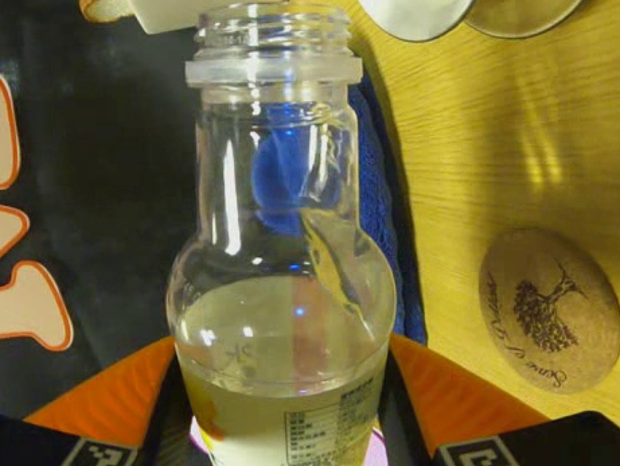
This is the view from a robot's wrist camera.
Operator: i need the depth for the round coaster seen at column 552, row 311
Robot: 155 mm
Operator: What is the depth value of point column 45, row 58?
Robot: 392 mm
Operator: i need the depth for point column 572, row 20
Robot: 103 mm
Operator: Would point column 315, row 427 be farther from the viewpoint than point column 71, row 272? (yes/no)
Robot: No
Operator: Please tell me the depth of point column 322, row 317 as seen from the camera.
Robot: 98 mm
